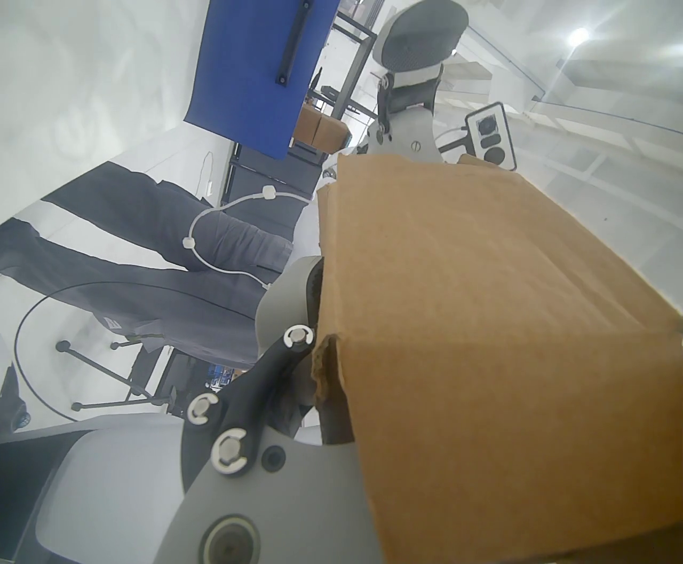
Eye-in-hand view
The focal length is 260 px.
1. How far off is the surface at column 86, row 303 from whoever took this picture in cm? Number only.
63.1
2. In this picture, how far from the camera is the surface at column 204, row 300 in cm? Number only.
67.6
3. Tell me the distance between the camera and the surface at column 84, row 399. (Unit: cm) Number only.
157.7
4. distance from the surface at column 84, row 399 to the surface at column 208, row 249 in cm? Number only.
176.2
